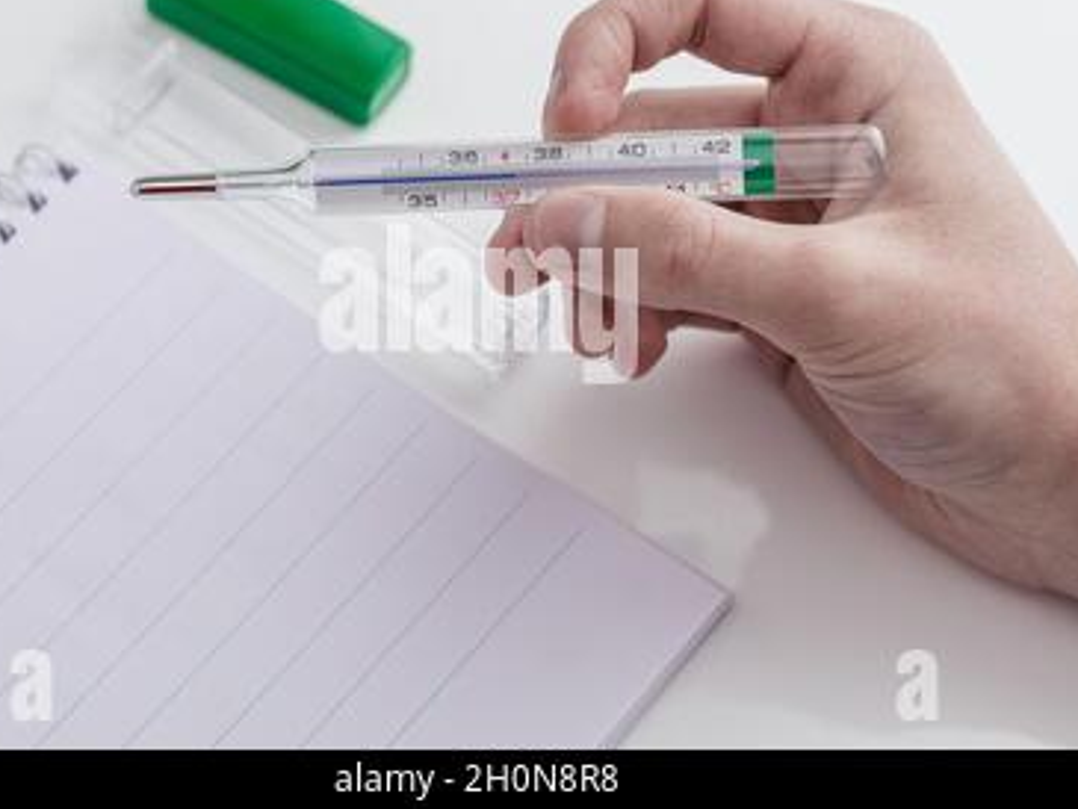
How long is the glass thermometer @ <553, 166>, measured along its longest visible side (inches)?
4.9 inches

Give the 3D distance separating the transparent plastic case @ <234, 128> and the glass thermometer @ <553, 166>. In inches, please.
3.0 inches

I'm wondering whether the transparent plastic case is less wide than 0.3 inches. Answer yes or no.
No

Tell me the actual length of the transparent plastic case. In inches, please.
3.9 inches

